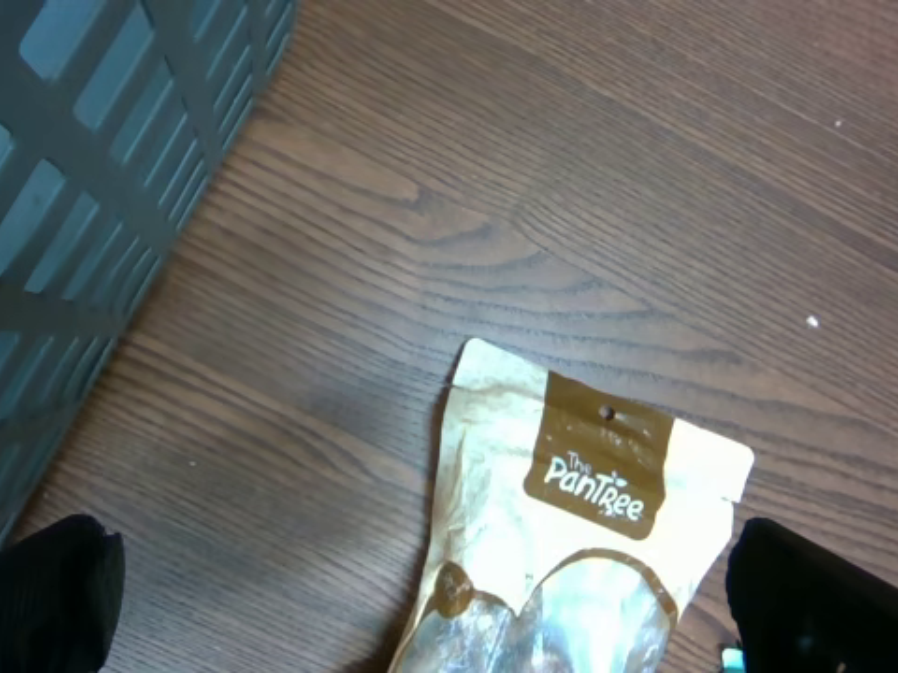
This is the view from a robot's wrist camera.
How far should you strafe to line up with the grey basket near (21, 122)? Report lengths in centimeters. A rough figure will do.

It's 7 cm left.

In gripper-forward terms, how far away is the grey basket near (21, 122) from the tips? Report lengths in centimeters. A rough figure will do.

5 cm along the approach axis.

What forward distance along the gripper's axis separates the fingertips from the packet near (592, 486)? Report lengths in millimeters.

148 mm from the fingertips.

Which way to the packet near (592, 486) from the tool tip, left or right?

My answer: right.

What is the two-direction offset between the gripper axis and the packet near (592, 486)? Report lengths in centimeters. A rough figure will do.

The gripper should go 9 cm right and 11 cm down.

